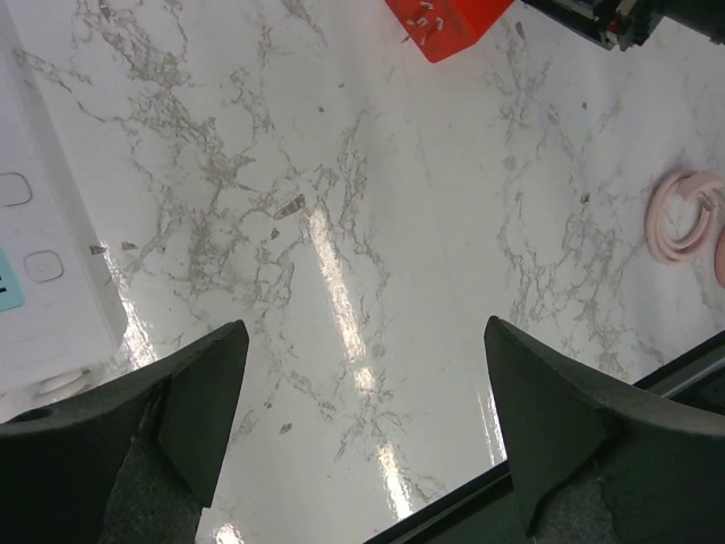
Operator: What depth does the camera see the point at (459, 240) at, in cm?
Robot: The depth is 37.3cm.
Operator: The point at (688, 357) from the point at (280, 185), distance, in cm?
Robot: They're about 52.8cm apart.
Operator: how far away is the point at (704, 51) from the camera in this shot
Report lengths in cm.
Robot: Close to 44.8cm.
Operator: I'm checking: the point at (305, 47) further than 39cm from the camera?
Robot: No
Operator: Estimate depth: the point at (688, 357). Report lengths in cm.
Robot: It's roughly 53.3cm from the lens.
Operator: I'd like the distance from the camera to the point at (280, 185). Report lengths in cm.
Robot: Close to 30.7cm.
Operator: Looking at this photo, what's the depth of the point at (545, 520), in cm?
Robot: Around 9.7cm.
